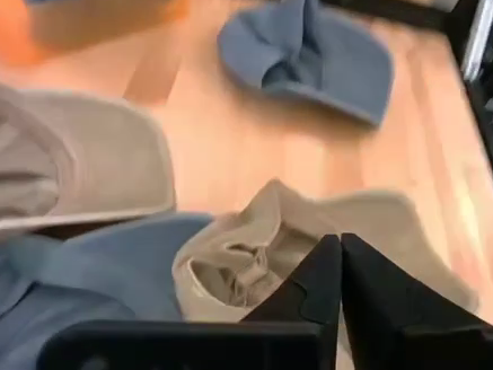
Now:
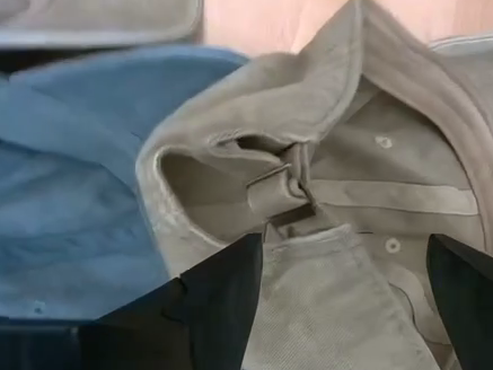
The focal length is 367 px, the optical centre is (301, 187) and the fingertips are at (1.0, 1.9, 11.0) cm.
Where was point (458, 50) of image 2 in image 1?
[331, 202]
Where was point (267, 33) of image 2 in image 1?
[219, 203]
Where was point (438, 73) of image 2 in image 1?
[321, 215]
